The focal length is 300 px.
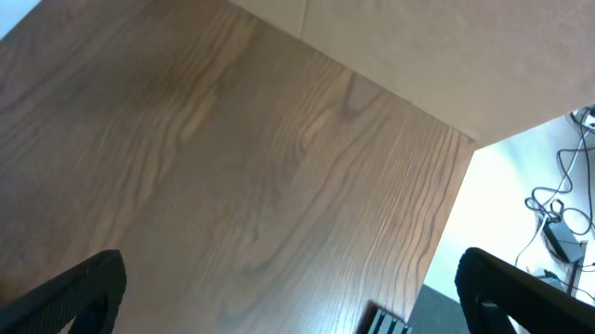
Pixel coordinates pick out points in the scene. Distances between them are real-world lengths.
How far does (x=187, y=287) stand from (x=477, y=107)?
53.2cm

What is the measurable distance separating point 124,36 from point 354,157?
45.3 centimetres

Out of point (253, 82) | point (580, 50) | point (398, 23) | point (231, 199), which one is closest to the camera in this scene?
point (580, 50)

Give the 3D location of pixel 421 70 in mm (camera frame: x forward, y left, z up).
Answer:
(477, -201, 151)

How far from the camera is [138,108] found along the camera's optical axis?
1.626ft

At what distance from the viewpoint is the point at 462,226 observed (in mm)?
1053

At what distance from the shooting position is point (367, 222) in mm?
502

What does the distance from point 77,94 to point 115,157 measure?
0.418 ft

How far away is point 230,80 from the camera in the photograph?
20.77 inches

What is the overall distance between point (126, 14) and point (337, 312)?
61.9 cm

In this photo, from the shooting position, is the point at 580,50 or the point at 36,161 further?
the point at 36,161

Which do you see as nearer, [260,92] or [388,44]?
[388,44]

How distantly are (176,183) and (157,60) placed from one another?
0.721 feet

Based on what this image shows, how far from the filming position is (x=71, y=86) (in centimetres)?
49.0

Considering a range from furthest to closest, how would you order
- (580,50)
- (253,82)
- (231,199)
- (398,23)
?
(253,82)
(231,199)
(398,23)
(580,50)

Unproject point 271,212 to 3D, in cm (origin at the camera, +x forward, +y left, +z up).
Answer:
(48.5, 3.7, -7.6)

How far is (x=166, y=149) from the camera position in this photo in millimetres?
486

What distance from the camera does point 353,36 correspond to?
19.23 inches

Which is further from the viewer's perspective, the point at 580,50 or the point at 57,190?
the point at 57,190

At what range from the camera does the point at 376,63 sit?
0.513 metres

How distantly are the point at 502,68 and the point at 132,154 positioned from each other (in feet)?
1.815

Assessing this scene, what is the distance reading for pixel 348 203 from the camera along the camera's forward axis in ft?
1.657

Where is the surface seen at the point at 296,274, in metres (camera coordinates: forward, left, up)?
(0.470, -0.002, -0.169)
